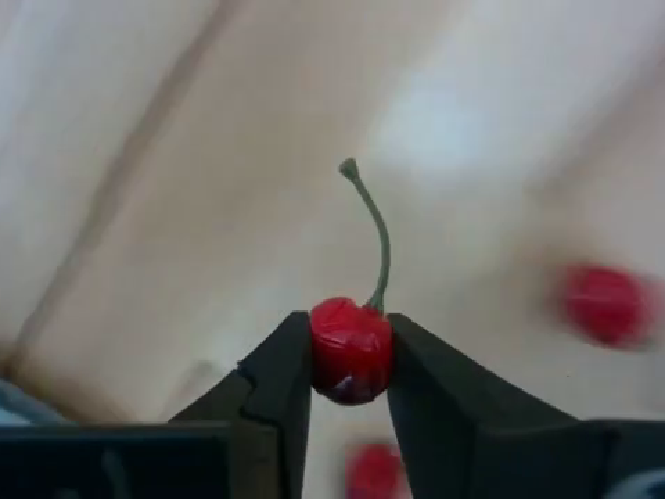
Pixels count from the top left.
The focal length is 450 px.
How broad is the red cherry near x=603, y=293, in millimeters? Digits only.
22
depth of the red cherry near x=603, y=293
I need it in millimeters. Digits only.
114
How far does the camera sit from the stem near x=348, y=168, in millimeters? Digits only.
121
